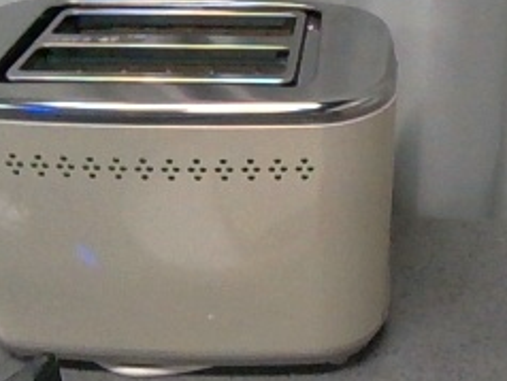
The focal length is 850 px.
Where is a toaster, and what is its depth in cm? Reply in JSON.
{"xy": [169, 167], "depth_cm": 42.3}
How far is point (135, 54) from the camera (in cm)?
46.2
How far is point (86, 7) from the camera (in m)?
0.522
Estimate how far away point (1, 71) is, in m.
0.446
